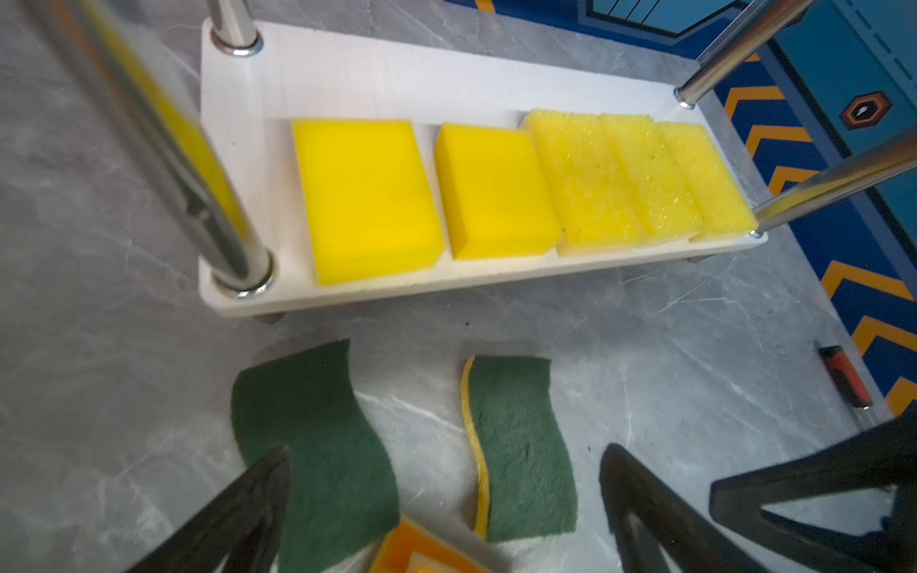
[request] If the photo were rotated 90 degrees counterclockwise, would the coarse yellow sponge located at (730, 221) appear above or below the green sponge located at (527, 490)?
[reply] above
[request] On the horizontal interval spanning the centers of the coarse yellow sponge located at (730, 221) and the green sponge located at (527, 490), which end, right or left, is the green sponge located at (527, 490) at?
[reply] left
